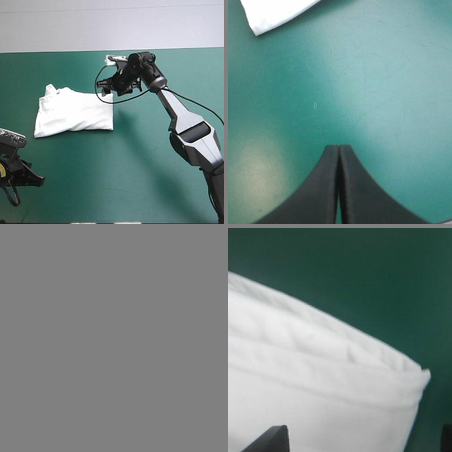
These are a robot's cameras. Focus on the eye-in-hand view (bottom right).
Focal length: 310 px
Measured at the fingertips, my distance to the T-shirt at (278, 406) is 129 mm.
